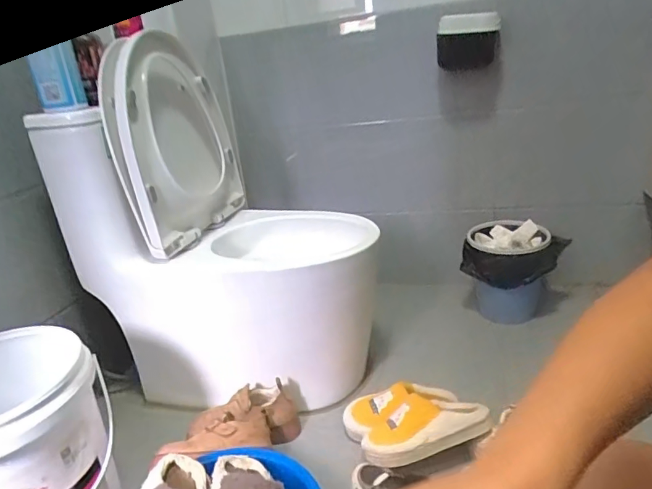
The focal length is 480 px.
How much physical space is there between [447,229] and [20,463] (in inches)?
44.79

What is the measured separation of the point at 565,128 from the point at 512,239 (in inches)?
12.93

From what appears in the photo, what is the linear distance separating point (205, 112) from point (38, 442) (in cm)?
78.3

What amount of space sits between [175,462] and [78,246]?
0.51 metres

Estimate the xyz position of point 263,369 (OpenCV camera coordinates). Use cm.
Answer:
(-14.6, 29.2, 111.4)

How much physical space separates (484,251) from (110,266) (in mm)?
922

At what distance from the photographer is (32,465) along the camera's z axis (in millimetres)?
721

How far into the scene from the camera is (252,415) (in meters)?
0.97

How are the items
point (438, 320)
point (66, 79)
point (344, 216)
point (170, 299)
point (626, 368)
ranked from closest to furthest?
point (626, 368), point (66, 79), point (170, 299), point (344, 216), point (438, 320)

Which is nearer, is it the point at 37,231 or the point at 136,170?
the point at 136,170

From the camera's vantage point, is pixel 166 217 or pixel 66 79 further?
pixel 166 217

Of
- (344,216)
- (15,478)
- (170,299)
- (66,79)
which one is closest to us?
(15,478)

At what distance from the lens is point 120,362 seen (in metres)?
1.20

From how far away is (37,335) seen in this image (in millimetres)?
874

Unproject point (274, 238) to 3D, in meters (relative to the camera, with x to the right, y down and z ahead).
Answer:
(-0.135, -0.017, 1.248)

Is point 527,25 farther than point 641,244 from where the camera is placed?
No

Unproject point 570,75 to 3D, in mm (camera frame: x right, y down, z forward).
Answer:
(610, -422, 1191)

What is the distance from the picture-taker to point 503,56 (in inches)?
46.65

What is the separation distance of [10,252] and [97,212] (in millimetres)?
386

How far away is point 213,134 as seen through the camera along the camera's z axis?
1216 mm

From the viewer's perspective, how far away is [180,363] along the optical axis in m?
1.12

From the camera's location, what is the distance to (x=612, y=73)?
3.956 ft

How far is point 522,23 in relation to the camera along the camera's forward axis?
1.13m
